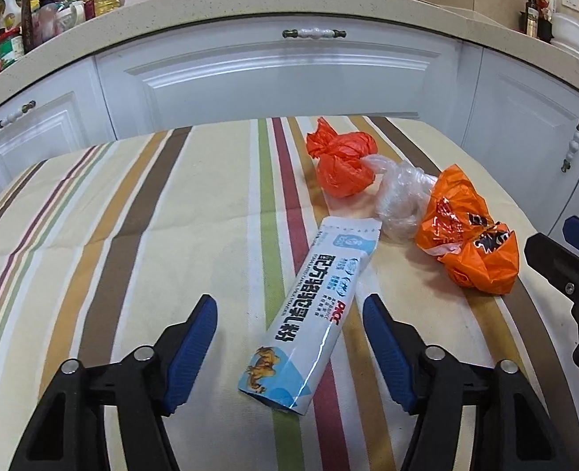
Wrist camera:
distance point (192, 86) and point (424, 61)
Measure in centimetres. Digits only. 51.0
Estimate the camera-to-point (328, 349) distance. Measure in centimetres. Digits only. 11.6
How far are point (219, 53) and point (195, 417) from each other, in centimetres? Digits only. 49.1
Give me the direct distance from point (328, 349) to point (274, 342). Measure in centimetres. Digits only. 2.5
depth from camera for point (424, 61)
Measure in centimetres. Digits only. 48.1
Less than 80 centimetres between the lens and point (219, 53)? yes
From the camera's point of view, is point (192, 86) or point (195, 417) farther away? point (192, 86)
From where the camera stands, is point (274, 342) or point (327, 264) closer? point (274, 342)
